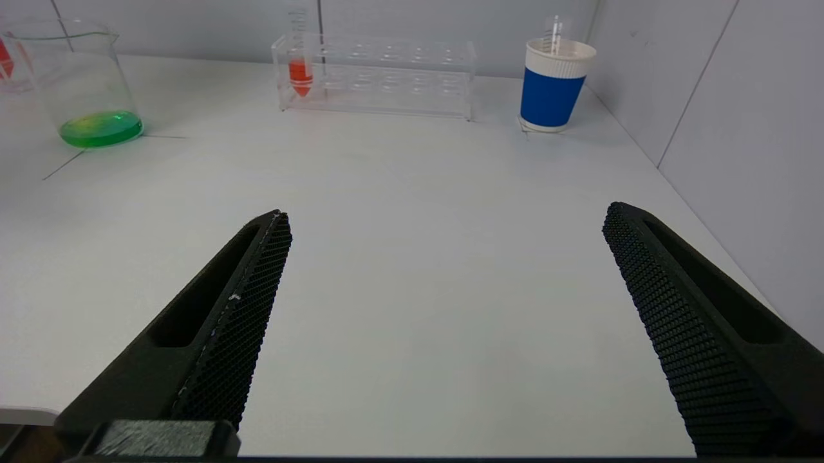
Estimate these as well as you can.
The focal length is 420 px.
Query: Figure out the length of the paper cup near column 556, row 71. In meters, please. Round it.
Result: 0.11 meters
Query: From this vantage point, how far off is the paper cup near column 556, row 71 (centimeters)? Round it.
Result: 45 centimeters
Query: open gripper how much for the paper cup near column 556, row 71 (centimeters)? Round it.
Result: 6 centimeters
